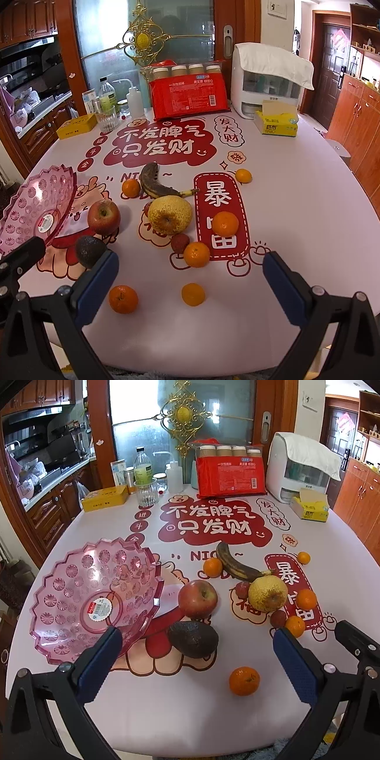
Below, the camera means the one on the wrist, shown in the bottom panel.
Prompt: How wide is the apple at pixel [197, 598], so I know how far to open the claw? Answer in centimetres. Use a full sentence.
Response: In reality, the apple at pixel [197, 598] is 6.7 cm wide.

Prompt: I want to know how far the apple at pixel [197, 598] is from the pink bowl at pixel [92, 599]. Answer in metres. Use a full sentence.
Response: A straight line from the apple at pixel [197, 598] to the pink bowl at pixel [92, 599] would be 0.227 m long.

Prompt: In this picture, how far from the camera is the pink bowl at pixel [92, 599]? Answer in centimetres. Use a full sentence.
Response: The pink bowl at pixel [92, 599] lies at roughly 33.1 cm from the camera.

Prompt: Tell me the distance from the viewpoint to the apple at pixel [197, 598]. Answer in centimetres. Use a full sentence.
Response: The apple at pixel [197, 598] lies at roughly 27.9 cm from the camera.

